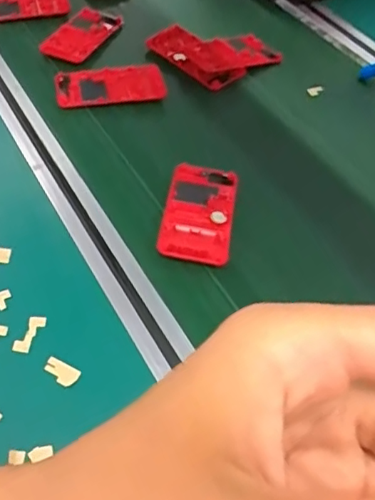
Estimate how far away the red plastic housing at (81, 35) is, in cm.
71.3
